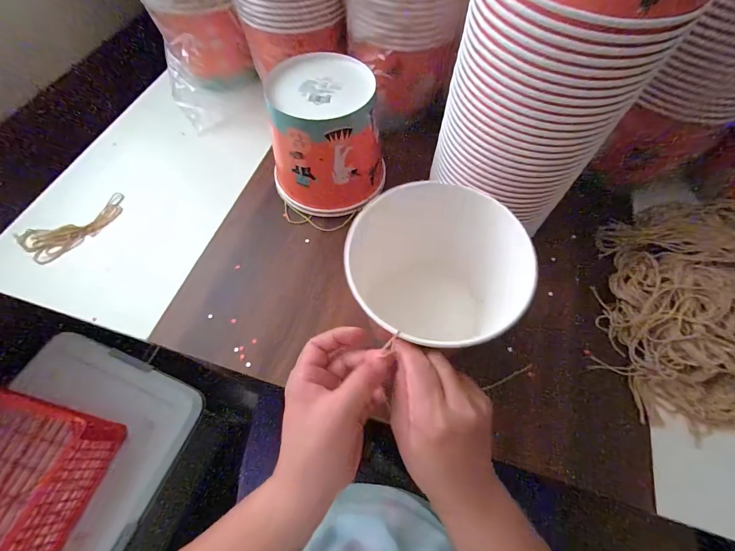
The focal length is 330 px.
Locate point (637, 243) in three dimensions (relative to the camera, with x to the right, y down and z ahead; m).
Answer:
(0.336, -0.040, 0.415)

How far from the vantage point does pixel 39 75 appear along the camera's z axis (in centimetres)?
62.5

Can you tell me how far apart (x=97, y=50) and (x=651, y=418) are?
1.100m

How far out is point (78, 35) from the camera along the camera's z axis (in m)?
0.664

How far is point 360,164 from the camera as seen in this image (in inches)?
16.69

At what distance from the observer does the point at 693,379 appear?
1.131 feet

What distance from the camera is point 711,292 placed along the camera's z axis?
343mm

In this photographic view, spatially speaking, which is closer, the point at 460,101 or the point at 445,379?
the point at 445,379

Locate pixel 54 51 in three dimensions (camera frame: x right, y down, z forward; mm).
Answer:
(-593, -424, 632)

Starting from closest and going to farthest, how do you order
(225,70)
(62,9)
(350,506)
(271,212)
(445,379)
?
1. (445,379)
2. (350,506)
3. (271,212)
4. (225,70)
5. (62,9)

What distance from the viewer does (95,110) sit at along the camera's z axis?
2.325 feet

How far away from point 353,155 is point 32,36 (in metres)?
0.672

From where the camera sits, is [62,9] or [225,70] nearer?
[225,70]

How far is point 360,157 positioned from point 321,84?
3.81 inches

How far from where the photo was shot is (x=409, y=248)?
35.1cm

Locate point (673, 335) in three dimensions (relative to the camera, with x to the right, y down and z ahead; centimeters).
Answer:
(32.3, 6.3, 35.2)

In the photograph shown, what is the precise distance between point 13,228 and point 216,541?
0.515 metres

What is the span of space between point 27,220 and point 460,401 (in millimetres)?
616

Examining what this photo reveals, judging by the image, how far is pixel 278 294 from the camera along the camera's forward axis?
41.8 cm

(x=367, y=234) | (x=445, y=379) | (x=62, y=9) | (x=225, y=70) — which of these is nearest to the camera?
(x=445, y=379)

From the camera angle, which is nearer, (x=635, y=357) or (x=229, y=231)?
(x=635, y=357)

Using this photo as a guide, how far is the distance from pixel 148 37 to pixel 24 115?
1.059 ft

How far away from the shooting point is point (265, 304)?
41.1 cm
